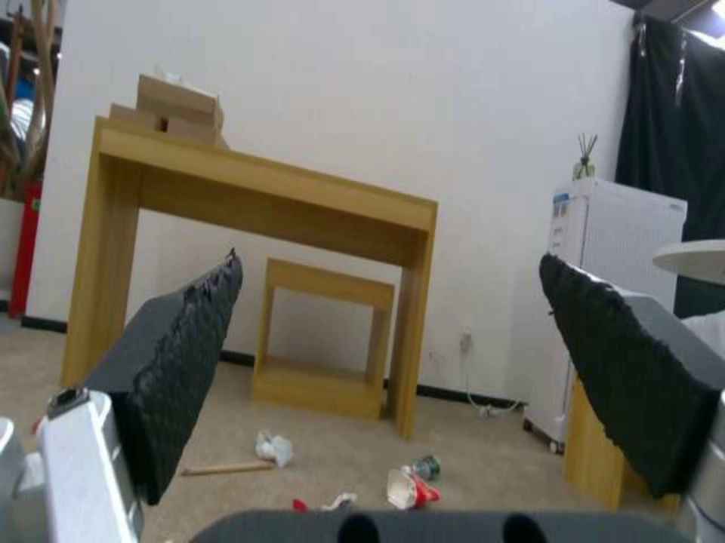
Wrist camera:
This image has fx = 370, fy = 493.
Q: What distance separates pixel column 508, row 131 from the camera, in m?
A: About 2.231 m
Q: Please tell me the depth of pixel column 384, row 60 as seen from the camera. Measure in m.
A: About 2.100 m
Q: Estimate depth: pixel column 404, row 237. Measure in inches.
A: About 70.5 in
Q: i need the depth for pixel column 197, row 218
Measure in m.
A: About 1.682 m
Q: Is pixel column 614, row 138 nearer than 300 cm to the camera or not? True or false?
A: True
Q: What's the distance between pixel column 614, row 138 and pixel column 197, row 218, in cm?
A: About 256.4 cm
